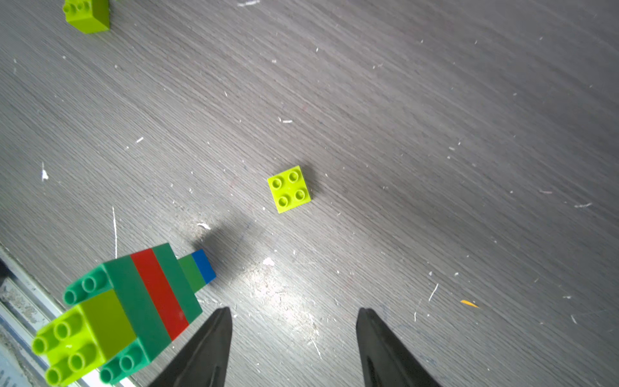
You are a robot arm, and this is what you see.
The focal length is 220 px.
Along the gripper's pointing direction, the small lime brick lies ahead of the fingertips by 4.4 inches.
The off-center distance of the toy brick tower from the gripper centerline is 4.0 inches left.
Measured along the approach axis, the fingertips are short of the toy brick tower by 1.0 inches.
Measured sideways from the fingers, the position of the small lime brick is 0.4 inches left.
